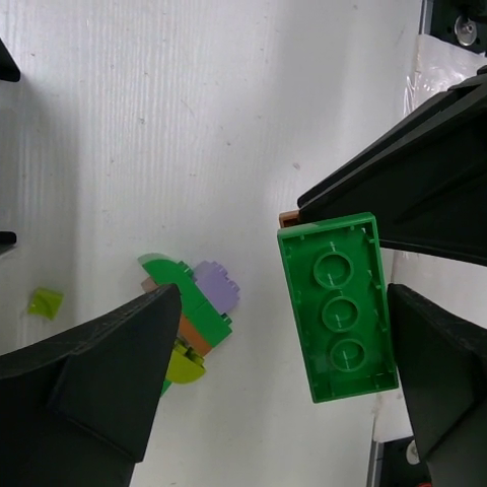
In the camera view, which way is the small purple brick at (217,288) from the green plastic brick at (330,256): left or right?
left
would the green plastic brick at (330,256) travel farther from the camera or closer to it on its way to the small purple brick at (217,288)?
farther
